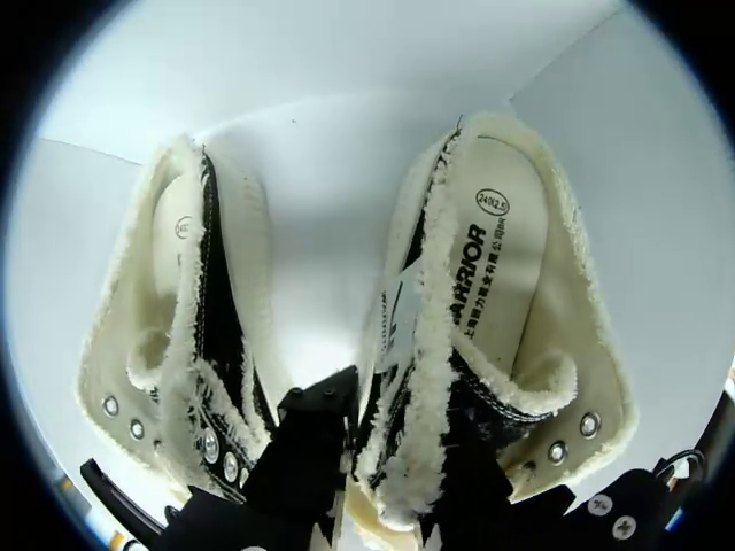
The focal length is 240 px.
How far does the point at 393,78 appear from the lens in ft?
0.358

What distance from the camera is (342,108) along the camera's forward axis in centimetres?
11.3

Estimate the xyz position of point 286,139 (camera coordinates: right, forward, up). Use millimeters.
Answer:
(-49, 113, 80)

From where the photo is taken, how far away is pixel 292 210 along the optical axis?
119mm

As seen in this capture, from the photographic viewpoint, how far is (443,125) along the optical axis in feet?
0.389

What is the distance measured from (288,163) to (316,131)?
24 millimetres

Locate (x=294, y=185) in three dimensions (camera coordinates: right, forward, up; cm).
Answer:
(-4.2, 11.7, 5.1)

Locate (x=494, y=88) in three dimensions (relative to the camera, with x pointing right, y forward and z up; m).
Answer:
(0.083, 0.112, 0.134)

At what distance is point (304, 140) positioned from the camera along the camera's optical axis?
0.374 ft

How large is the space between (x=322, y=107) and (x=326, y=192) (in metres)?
0.055

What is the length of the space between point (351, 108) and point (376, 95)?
0.057 feet

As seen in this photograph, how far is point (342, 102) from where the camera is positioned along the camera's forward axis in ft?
0.368

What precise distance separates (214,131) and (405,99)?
12.1 cm

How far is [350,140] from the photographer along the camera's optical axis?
0.116 metres

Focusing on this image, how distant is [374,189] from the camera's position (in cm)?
12.1

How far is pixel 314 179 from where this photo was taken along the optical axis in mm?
118
